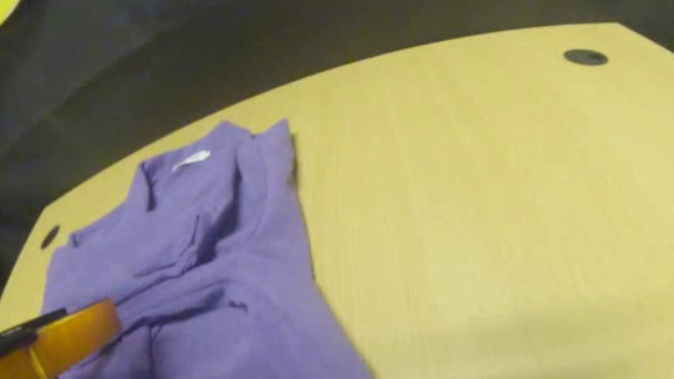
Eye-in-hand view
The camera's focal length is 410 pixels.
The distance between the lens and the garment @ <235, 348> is 9.4 inches.
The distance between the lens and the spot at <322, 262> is 11.3 inches.
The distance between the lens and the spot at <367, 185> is 13.2 inches.
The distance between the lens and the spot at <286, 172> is 14.2 inches.
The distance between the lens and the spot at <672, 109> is 11.7 inches.
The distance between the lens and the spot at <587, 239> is 8.7 inches.
